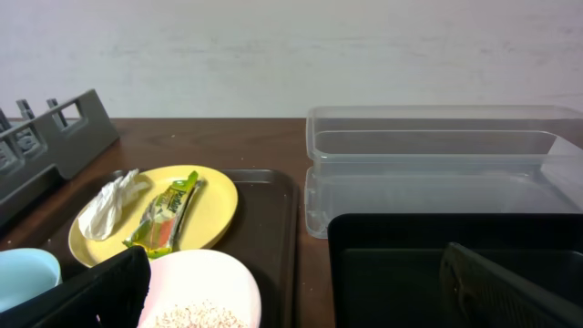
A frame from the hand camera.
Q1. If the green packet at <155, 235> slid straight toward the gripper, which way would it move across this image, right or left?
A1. right

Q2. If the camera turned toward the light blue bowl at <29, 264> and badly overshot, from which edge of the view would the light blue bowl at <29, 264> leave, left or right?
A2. right

